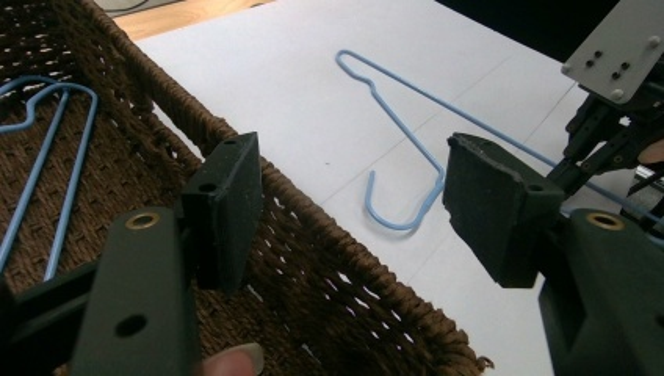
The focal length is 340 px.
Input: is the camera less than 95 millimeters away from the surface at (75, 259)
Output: No.
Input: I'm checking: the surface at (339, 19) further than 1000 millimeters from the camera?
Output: No.
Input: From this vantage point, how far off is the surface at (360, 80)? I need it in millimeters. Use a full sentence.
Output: In camera coordinates, the surface at (360, 80) has a depth of 401 millimeters.
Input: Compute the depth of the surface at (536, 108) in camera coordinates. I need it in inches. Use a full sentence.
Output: The surface at (536, 108) appears at a camera distance of 16.4 inches.
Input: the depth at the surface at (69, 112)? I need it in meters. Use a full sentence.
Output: Relative to the camera, the surface at (69, 112) sits at a depth of 0.294 meters.
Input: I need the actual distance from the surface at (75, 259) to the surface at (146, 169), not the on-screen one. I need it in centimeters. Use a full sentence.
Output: Going straight from the surface at (75, 259) to the surface at (146, 169) covers 8.2 centimeters.
